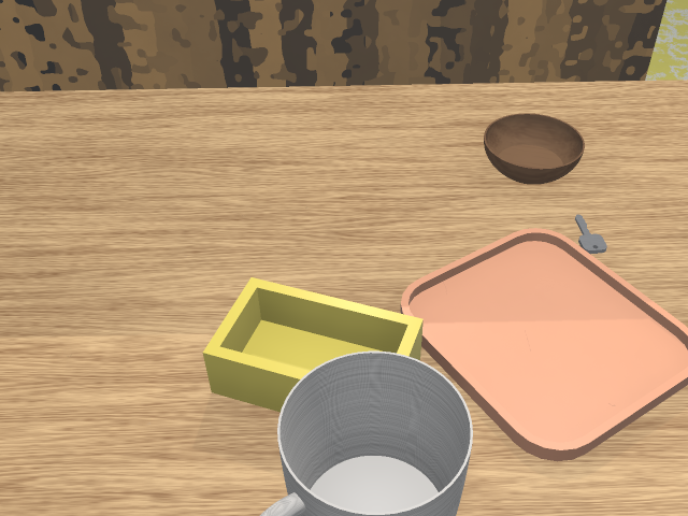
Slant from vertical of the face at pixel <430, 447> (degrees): 5
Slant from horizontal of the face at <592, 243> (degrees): 2
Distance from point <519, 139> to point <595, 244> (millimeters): 141
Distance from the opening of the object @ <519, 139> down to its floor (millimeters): 24
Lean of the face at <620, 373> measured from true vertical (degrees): 90
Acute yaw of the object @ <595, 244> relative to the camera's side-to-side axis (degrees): 84
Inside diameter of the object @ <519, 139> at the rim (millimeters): 81
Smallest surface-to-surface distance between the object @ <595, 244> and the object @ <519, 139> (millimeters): 36
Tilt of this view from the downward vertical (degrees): 48
